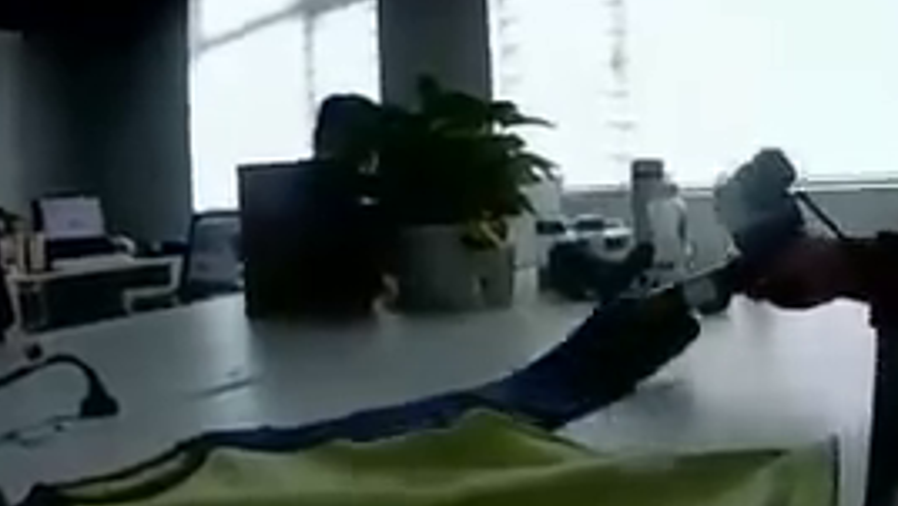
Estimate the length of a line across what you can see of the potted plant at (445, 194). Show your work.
True size ≈ 24.0 cm
Opposite edges: (375, 190), (522, 200)
Size in the image = √((522 - 375)² + (200 - 190)²) = 147 px
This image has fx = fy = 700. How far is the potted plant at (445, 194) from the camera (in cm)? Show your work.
Distance = focal length · true size / size in the image = 700 · 24.0 / 147 = 114.3 cm
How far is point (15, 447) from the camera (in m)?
0.461
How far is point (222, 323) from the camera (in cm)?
107.2
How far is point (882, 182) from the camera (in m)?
2.101
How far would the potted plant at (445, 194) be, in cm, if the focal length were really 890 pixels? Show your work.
Distance = focal length · true size / size in the image = 890 · 24.0 / 147 = 145.3 cm
